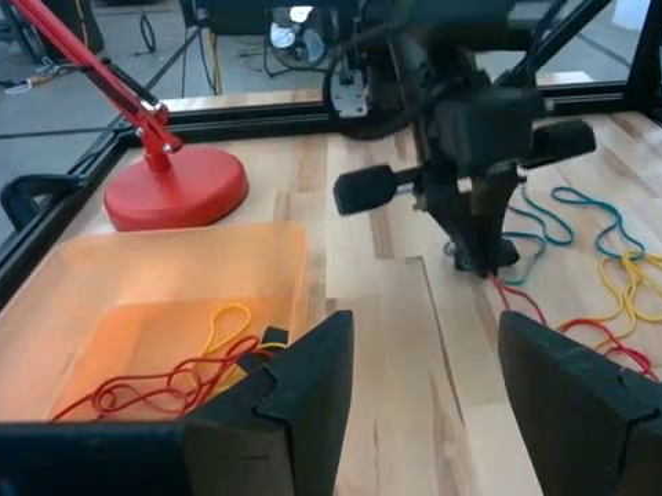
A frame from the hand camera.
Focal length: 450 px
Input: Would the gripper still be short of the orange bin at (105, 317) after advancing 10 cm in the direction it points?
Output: Yes
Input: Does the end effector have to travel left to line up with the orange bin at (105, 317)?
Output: Yes
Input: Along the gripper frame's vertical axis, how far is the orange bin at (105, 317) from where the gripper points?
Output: Down by 11.6 cm
